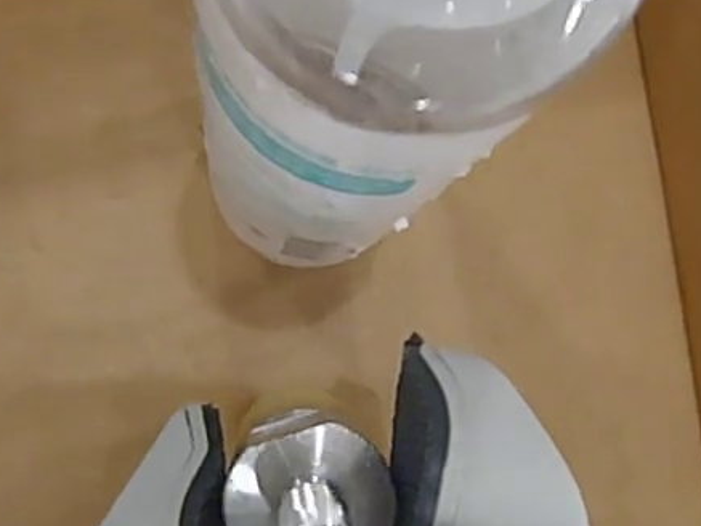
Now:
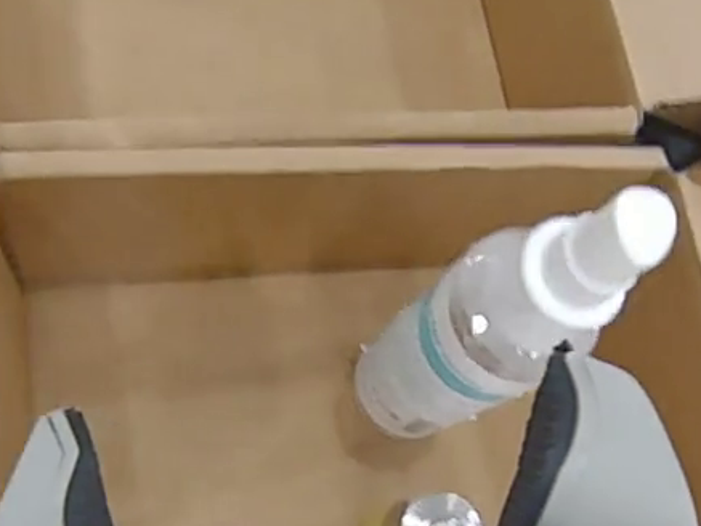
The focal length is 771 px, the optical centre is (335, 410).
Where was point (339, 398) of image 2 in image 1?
[185, 200]
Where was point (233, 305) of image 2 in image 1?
out of view
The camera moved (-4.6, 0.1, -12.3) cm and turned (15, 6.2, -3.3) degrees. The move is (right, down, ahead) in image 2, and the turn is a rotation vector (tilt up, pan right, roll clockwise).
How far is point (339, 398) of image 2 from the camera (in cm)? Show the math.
In image 1: (185, 200)
Lens distortion: small
With the camera's turn undone = (185, 200) rotated by (-15, -6.2, 3.3) degrees = (110, 394)
Parallax in x = 110 − 339 = -229 px
Pixels from centre = 110 − 335 = -225 px
Depth = (focal length × move right − pixels from centre × move ahead) / parallax = (771 × (-4.6) − (-225) × (-12.3)) / (-229) = (-3546.6 − 2767.5) / (-229) = -6314.1 / (-229) = 27.6 cm
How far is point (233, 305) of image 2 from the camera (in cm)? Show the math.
In image 1: out of view, so can't triangulate
Depth by eye ≈ 27.4 cm
